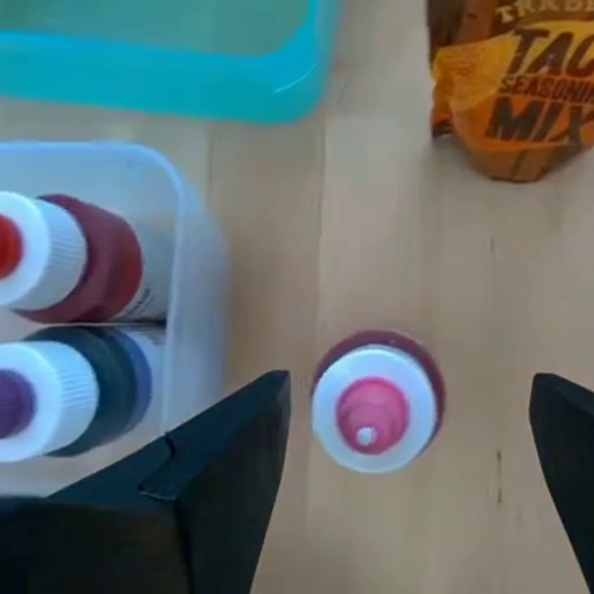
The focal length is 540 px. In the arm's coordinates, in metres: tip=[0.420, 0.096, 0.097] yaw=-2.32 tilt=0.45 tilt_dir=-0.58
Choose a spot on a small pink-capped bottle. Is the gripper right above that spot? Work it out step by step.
Small pink-capped bottle: at (377, 401)
Spot straight below the gripper: (409, 394)
Gap right in the image ≈ -0.006 m
Gap up in the image ≈ -0.001 m
Image right, in the arm's axes = (cos(yaw), sin(yaw)) = (cos(-2.32), sin(-2.32)) = (-0.681, -0.732)
Image up, in the arm's axes = (-sin(yaw), cos(yaw)) = (0.732, -0.681)
Move = gap right × image right + gap up × image up = -0.006 × (-0.681, -0.732) + (-0.001) × (0.732, -0.681) = (0.003, 0.005) m
Target = tip + move = (0.420, 0.096) + (0.003, 0.005) = (0.423, 0.101) m
Length of the move = √(0.003² + 0.005²) = 0.006 m
Lined up (within 0.02 m)? 0.006 < 0.02, so yes
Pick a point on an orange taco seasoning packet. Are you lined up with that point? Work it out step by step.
Orange taco seasoning packet: at (571, 75)
Spot straight below the gripper: (409, 394)
Gap right in the image ≈ 0.044 m
Gap up in the image ≈ 0.080 m
Image right, in the arm's axes = (cos(yaw), sin(yaw)) = (cos(-2.32), sin(-2.32)) = (-0.681, -0.732)
Image up, in the arm's axes = (-sin(yaw), cos(yaw)) = (0.732, -0.681)
Move = gap right × image right + gap up × image up = 0.044 × (-0.681, -0.732) + 0.080 × (0.732, -0.681) = (0.029, -0.087) m
Target = tip + move = (0.420, 0.096) + (0.029, -0.087) = (0.449, 0.009) m
Length of the move = √(0.029² + (-0.087)²) = 0.092 m
Lined up (within 0.02 m)? 0.092 ≥ 0.02, so no
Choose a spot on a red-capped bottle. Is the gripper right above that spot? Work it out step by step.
Red-capped bottle: at (9, 248)
Spot straight below the gripper: (409, 394)
Gap right in the image ≈ -0.088 m
Gap up in the image ≈ 0.033 m
Image right, in the arm's axes = (cos(yaw), sin(yaw)) = (cos(-2.32), sin(-2.32)) = (-0.681, -0.732)
Image up, in the arm's axes = (-sin(yaw), cos(yaw)) = (0.732, -0.681)
Move = gap right × image right + gap up × image up = -0.088 × (-0.681, -0.732) + 0.033 × (0.732, -0.681) = (0.084, 0.042) m
Target = tip + move = (0.420, 0.096) + (0.084, 0.042) = (0.504, 0.138) m
Length of the move = √(0.084² + 0.042²) = 0.094 m
Lined up (within 0.02 m)? 0.094 ≥ 0.02, so no
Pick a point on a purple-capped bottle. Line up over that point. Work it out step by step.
Purple-capped bottle: at (15, 398)
Spot straight below the gripper: (409, 394)
Gap right in the image ≈ -0.085 m
Gap up in the image ≈ -0.001 m
Image right, in the arm's axes = (cos(yaw), sin(yaw)) = (cos(-2.32), sin(-2.32)) = (-0.681, -0.732)
Image up, in the arm's axes = (-sin(yaw), cos(yaw)) = (0.732, -0.681)
Move = gap right × image right + gap up × image up = -0.085 × (-0.681, -0.732) + (-0.001) × (0.732, -0.681) = (0.057, 0.063) m
Target = tip + move = (0.420, 0.096) + (0.057, 0.063) = (0.477, 0.159) m
Length of the move = √(0.057² + 0.063²) = 0.085 m
Lined up already (within 0.02 m)? 0.085 ≥ 0.02, so no
